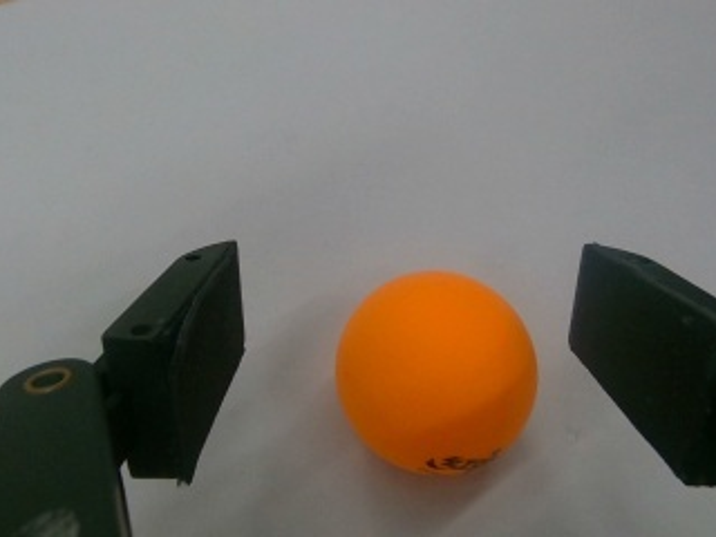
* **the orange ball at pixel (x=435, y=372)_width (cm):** 3.7
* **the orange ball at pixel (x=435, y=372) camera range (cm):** 8.4
